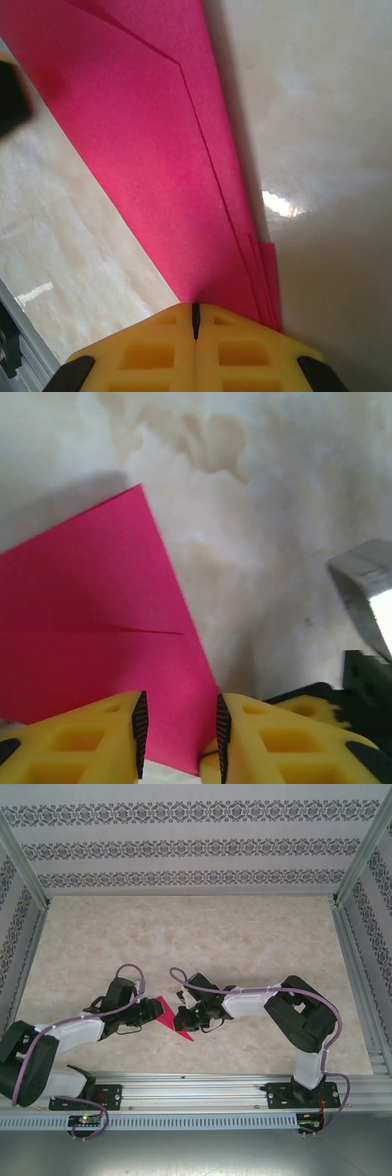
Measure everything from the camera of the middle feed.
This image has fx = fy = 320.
Looking through the camera, pixel (368, 447) is about twenty-six centimetres away.
The camera is separated from pixel (226, 748) by nine centimetres.
Comparing how far pixel (231, 666) and the paper near (79, 637) are from the camera, the farther is pixel (231, 666).
The estimated depth of pixel (227, 553) from the camera is fifteen centimetres.
In camera coordinates, pixel (332, 522) has a depth of twenty-three centimetres.
From the viewpoint of this photo, pixel (236, 627) is sixteen centimetres away.
